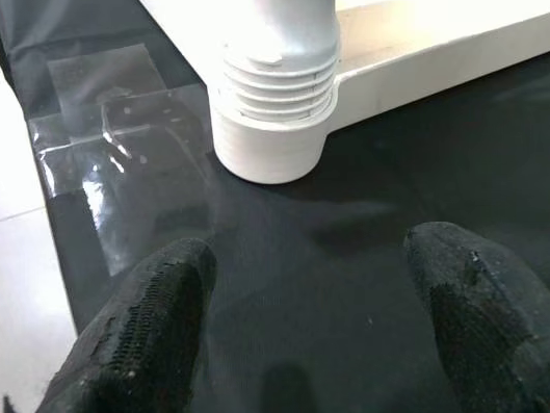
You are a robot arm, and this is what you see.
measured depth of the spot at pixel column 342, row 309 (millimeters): 170
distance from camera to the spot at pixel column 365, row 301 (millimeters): 173
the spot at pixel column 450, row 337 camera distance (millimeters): 77
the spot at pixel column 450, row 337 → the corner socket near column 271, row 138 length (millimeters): 119
